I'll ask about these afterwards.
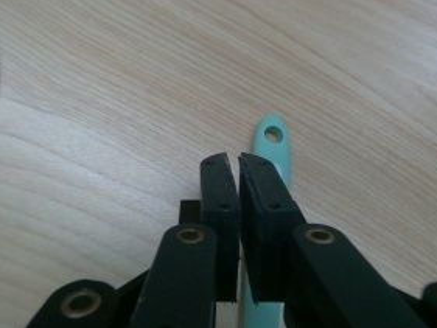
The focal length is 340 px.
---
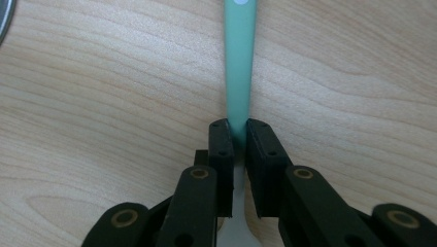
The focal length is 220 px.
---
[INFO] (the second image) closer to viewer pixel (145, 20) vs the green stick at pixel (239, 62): The green stick at pixel (239, 62).
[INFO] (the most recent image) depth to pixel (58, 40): 11.3 cm.
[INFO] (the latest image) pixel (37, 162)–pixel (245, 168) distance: 11.2 cm.
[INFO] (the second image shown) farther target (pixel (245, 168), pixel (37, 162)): Pixel (37, 162).
